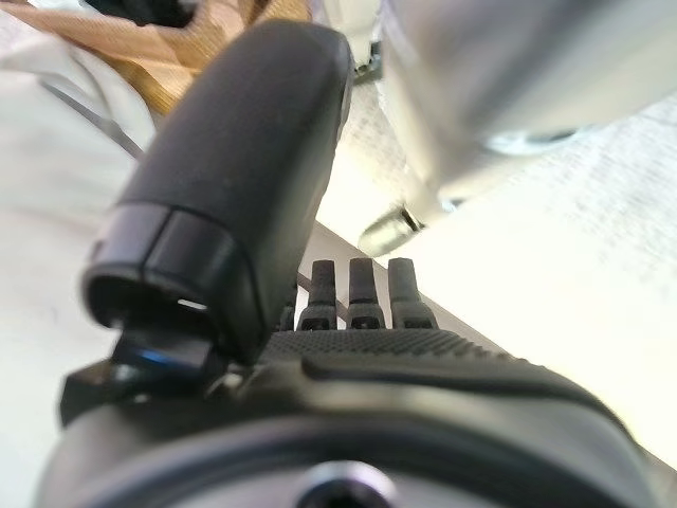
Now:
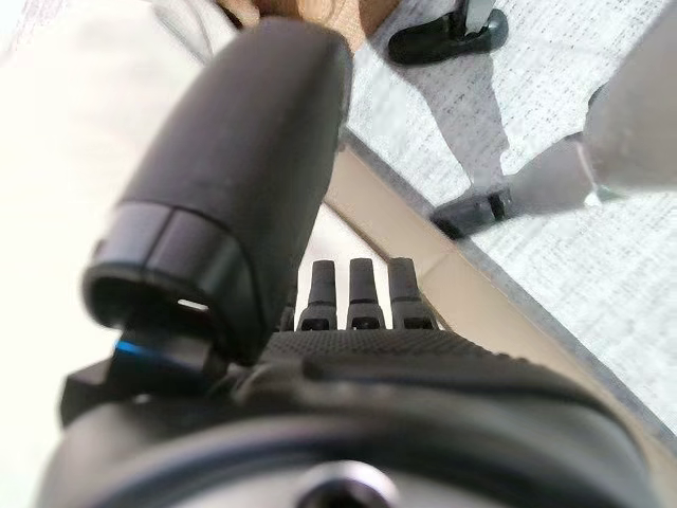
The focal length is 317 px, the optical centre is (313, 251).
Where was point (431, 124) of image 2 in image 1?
hidden
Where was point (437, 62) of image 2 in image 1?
hidden
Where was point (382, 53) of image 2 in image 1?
hidden
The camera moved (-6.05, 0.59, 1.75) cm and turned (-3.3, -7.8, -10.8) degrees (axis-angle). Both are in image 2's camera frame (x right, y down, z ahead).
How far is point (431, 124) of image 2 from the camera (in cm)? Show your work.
Same point in image 1: hidden, so can't triangulate
Depth ~ 62.2 cm
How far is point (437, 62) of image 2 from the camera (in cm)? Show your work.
Same point in image 1: hidden, so can't triangulate
Depth ~ 59.3 cm
